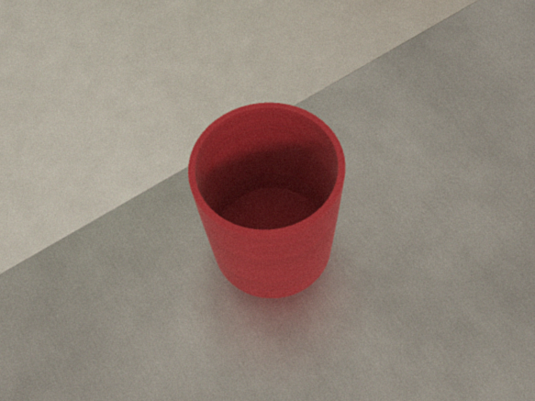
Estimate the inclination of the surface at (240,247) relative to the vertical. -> ~1 degree
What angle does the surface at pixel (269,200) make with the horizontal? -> ~0 degrees
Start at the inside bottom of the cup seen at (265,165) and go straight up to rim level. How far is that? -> ~6.2 centimetres
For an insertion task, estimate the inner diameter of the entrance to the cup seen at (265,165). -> ~5.4 centimetres
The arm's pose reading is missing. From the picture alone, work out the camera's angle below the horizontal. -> ~61 degrees
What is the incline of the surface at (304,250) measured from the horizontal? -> ~89 degrees
